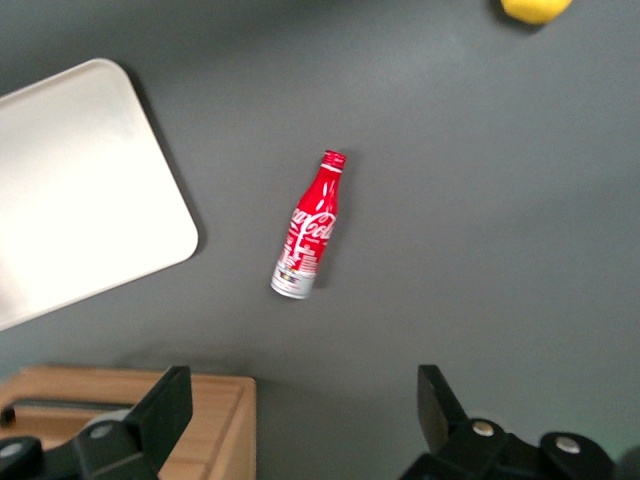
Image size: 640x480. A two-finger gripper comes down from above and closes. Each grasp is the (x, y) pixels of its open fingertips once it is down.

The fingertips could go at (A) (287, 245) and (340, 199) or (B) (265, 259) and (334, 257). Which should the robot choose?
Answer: B

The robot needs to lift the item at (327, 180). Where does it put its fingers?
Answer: [[285, 214], [338, 233]]

